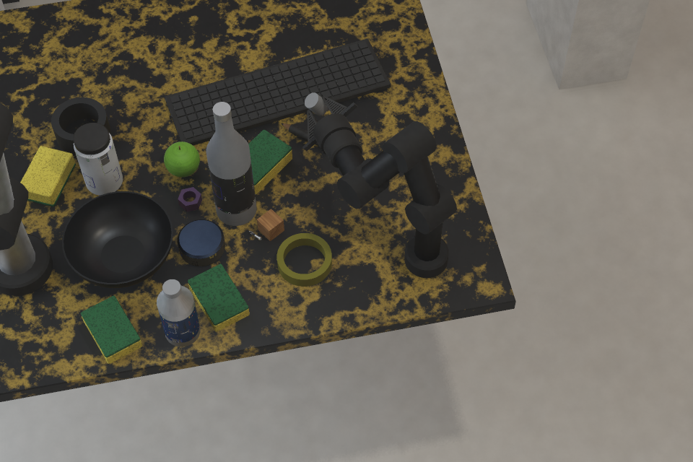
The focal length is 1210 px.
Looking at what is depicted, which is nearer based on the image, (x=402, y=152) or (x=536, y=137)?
(x=402, y=152)

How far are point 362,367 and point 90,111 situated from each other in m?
0.89

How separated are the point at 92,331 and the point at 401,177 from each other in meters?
0.65

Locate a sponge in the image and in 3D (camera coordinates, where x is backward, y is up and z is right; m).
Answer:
(111, 329), at (-2.105, -0.171, -0.409)

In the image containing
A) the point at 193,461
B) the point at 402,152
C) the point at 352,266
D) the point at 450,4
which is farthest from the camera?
the point at 450,4

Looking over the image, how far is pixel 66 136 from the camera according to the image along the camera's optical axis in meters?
2.31

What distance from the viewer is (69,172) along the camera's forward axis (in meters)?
2.31

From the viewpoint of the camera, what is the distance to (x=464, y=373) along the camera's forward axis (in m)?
2.81

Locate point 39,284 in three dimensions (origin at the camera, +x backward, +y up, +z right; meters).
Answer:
(-2.175, -0.097, -0.552)

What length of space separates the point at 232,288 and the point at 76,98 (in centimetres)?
53.0

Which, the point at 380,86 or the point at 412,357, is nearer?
the point at 380,86

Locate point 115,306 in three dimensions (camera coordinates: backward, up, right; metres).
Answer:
(-2.130, -0.133, -0.407)

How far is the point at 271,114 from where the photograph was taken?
2.38 m

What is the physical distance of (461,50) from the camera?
3.35 m

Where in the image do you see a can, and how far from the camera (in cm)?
(201, 242), 219.5 cm

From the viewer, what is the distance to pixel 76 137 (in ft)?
7.19

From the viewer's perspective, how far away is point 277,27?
8.279 ft

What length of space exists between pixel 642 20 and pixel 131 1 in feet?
4.34

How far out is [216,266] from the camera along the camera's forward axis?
7.132 ft
